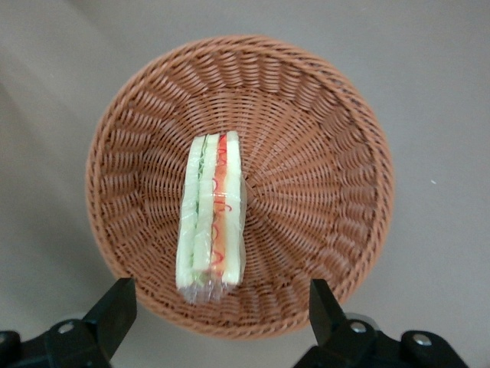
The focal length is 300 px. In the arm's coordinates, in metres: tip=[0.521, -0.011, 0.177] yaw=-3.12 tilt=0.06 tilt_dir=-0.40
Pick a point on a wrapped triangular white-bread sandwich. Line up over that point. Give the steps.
Wrapped triangular white-bread sandwich: pixel (212, 216)
Spot straight below the gripper: (235, 242)
Error right in the picture ≈ -0.021 m
Error up in the picture ≈ 0.018 m
Picture right, in the arm's axes = (cos(yaw), sin(yaw)) = (cos(-3.12), sin(-3.12)) = (-1.000, -0.022)
Picture up, in the arm's axes = (-sin(yaw), cos(yaw)) = (0.022, -1.000)
Move = error right × picture right + error up × picture up = -0.021 × (-1.000, -0.022) + 0.018 × (0.022, -1.000) = (0.021, -0.018) m
Goal = tip + move = (0.521, -0.011) + (0.021, -0.018) = (0.542, -0.029) m
Length of the move = √(0.021² + (-0.018)²) = 0.028 m
Lined up before the move (within 0.02 m)? 0.028 ≥ 0.02, so no
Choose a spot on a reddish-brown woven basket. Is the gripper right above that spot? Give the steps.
Reddish-brown woven basket: pixel (321, 137)
Spot straight below the gripper: (235, 242)
Error right in the picture ≈ 0.083 m
Error up in the picture ≈ 0.082 m
Picture right, in the arm's axes = (cos(yaw), sin(yaw)) = (cos(-3.12), sin(-3.12)) = (-1.000, -0.022)
Picture up, in the arm's axes = (-sin(yaw), cos(yaw)) = (0.022, -1.000)
Move = error right × picture right + error up × picture up = 0.083 × (-1.000, -0.022) + 0.082 × (0.022, -1.000) = (-0.081, -0.084) m
Goal = tip + move = (0.521, -0.011) + (-0.081, -0.084) = (0.440, -0.095) m
Length of the move = √((-0.081)² + (-0.084)²) = 0.117 m
Lined up (within 0.02 m)? 0.117 ≥ 0.02, so no
